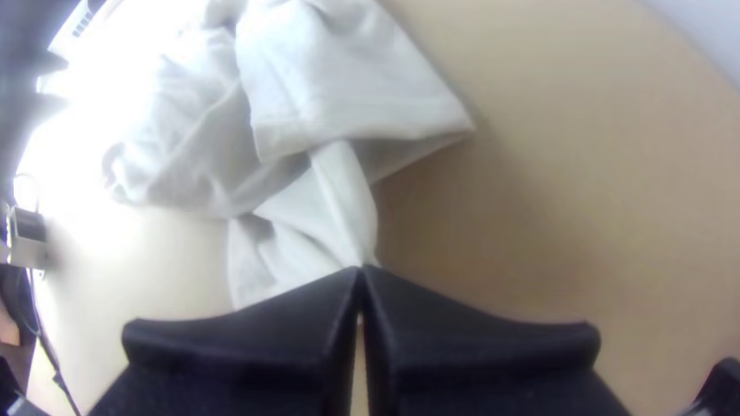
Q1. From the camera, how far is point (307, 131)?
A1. About 171 millimetres

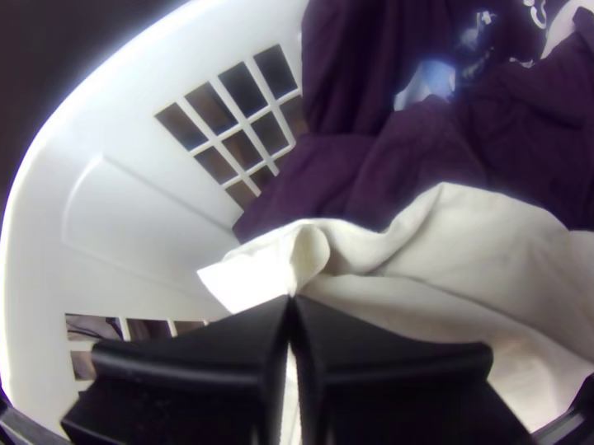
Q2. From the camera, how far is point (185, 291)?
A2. About 199 millimetres

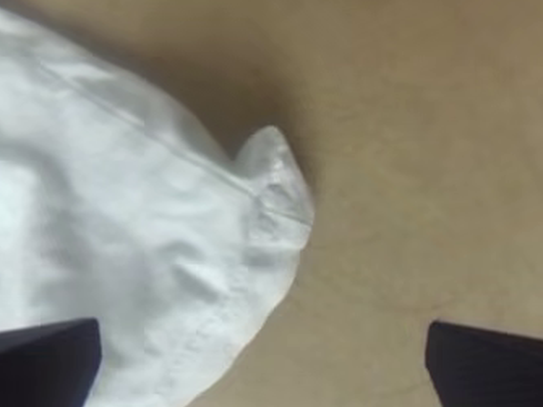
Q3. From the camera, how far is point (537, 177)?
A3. About 198 millimetres

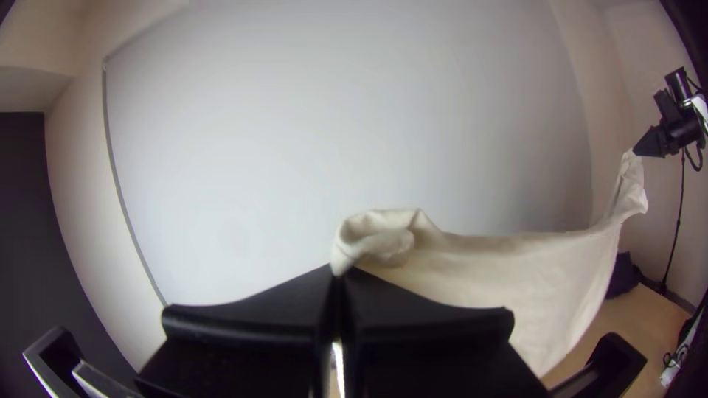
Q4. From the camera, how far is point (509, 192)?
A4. About 699 millimetres

